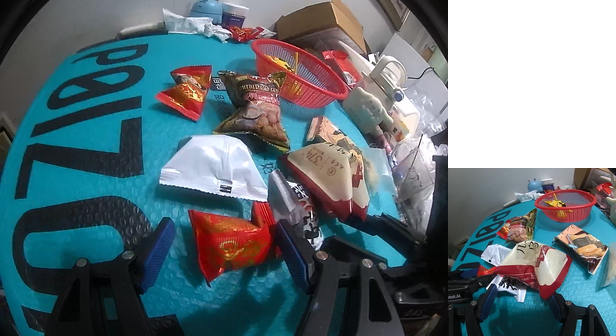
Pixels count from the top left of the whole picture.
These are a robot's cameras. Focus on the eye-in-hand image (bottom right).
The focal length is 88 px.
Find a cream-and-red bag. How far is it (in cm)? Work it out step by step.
Position in the image: (534, 264)
Edge pixels: (525, 283), (546, 244)
Size in pixels = √((546 - 525)² + (283 - 244)²) = 44 px
Actual size ≈ 5.5 cm
Distance from the camera = focal length × actual size / size in pixels = 88 × 5.5 / 44 = 11.0 cm
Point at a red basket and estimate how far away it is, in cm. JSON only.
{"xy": [582, 211], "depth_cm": 13.1}
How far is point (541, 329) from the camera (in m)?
0.10
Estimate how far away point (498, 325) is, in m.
0.12
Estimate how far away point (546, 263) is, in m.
0.09
